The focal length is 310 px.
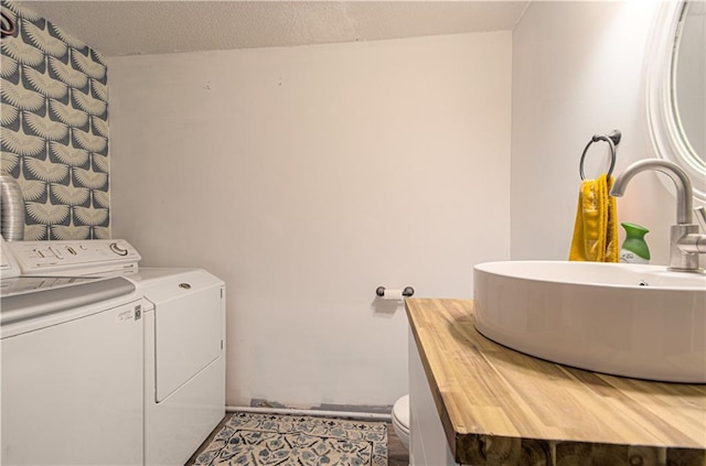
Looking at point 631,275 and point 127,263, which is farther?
point 127,263

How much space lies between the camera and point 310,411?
1.85m

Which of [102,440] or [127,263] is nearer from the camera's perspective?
[102,440]

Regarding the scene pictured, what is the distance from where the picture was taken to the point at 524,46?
5.19ft

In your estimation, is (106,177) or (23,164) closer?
(23,164)

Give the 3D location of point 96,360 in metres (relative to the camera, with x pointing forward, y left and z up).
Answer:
(1.01, 0.83, -0.42)

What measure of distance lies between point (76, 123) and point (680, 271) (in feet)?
8.61

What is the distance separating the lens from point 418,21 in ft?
5.37

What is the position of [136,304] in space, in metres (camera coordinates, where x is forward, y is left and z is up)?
(1.21, 0.84, -0.28)

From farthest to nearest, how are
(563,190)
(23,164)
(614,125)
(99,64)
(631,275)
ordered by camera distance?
(99,64)
(23,164)
(563,190)
(614,125)
(631,275)

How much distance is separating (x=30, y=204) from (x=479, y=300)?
82.8 inches

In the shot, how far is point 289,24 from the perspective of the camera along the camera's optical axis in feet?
5.46

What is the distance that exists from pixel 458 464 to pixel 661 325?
35 cm

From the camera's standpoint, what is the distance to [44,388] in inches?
33.4

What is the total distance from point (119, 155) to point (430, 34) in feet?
6.65

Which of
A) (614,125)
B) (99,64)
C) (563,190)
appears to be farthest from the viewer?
(99,64)

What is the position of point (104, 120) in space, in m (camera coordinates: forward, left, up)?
(1.94, 1.55, 0.70)

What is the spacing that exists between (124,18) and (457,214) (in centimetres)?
206

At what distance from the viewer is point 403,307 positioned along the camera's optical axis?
181 cm

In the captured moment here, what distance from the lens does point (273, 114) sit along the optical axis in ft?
6.13

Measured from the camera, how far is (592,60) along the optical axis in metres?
1.09

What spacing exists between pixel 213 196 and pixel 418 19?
1.52 meters

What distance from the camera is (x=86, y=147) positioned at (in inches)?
72.0
